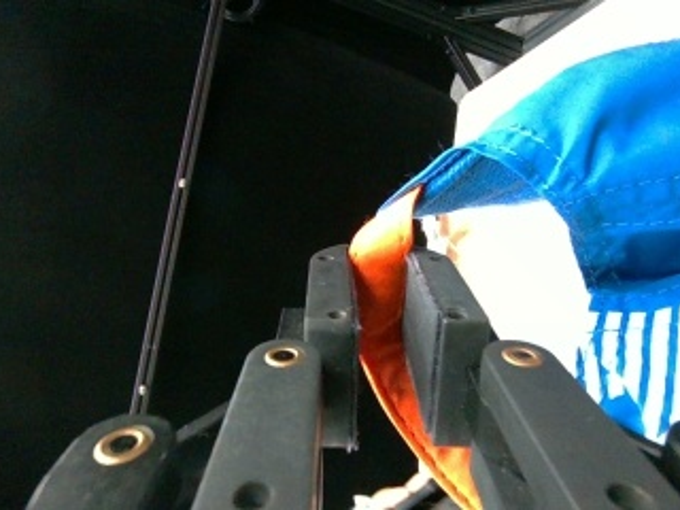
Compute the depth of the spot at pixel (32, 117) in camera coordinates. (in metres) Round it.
approx. 1.13 metres
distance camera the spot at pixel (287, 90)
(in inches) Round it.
approx. 56 inches
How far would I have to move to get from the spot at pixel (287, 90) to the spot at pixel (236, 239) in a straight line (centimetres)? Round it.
approx. 49 centimetres
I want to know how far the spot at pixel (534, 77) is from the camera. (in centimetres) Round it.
approx. 60 centimetres
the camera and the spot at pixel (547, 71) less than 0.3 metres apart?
no
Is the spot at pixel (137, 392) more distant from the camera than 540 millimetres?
yes
